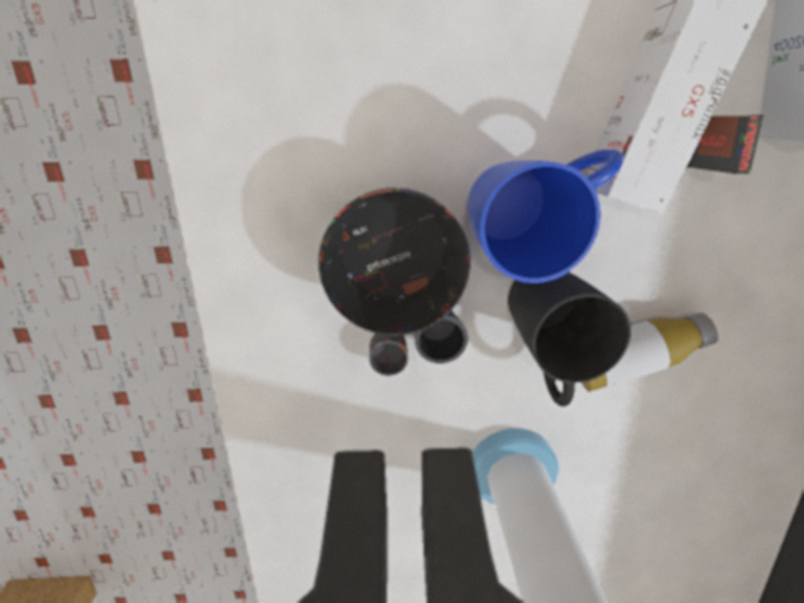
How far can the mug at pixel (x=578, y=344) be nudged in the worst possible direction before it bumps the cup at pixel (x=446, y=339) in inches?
1.6in
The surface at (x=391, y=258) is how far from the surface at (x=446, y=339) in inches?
3.7in
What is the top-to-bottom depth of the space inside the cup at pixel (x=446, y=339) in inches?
1.3in
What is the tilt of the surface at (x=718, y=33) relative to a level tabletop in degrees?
0°
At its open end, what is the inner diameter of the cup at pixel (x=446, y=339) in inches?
1.5in
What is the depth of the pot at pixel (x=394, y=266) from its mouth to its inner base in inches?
2.0in
